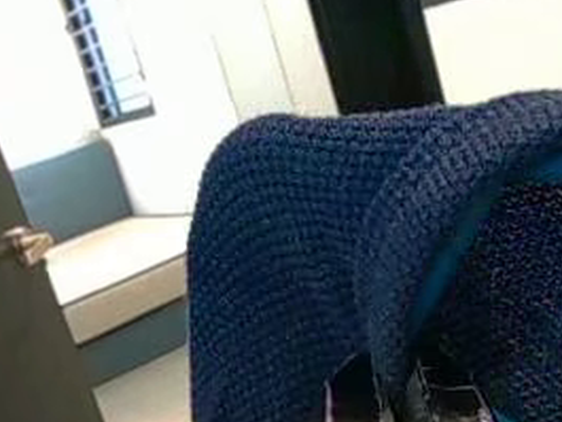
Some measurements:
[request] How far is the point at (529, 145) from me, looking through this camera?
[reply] Approx. 8.9 centimetres.
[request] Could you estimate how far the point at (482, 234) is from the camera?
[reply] Approx. 10.3 centimetres.
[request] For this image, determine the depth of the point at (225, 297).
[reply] Approx. 12.0 centimetres.
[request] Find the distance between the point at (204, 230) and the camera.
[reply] Approx. 12.2 centimetres.
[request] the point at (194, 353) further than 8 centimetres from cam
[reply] Yes.
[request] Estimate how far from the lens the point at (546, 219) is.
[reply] Approx. 10.0 centimetres.
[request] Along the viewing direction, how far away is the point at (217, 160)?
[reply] Approx. 12.1 centimetres.
